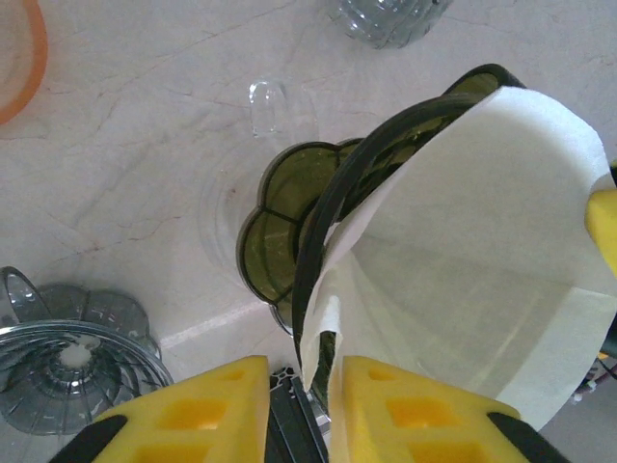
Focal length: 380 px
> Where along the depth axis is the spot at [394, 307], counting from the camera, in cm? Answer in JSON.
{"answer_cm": 14.9}
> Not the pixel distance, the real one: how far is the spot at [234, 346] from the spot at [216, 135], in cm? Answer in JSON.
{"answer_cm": 14.5}
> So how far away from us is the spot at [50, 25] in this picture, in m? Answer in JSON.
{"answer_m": 0.198}
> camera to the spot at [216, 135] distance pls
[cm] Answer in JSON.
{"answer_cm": 24.1}
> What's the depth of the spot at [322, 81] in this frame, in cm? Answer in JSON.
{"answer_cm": 26.3}
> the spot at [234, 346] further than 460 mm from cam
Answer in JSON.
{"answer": false}
